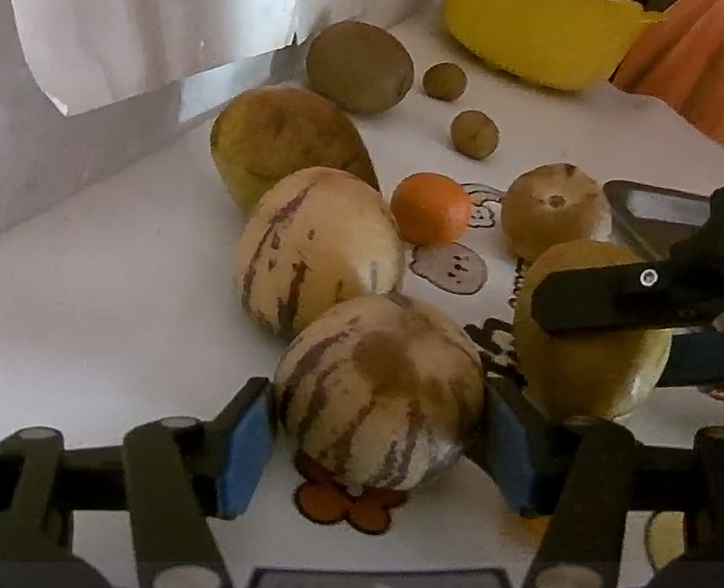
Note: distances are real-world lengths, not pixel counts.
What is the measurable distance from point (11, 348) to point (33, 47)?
0.268ft

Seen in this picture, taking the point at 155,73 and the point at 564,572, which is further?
the point at 155,73

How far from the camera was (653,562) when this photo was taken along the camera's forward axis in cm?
17.0

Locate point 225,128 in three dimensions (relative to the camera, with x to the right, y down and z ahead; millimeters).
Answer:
(-49, -58, 221)

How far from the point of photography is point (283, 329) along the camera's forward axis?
0.607ft

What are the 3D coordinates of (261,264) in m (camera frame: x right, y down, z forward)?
(-0.028, -0.008, 0.181)

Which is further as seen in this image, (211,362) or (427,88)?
(427,88)

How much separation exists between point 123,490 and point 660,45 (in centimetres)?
90.8

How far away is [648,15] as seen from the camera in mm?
510

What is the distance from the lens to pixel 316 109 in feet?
0.729

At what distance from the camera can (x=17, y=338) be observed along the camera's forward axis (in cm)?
16.3

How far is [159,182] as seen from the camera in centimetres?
24.4

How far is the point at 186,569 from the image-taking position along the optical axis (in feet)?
0.213

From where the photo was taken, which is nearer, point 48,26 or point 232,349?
point 48,26

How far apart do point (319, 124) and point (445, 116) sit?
207 millimetres

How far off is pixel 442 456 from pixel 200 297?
0.101 meters

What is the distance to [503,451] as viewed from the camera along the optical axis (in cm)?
12.3

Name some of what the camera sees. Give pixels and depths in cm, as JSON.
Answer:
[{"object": "striped melon", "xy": [377, 401], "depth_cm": 13.4}]
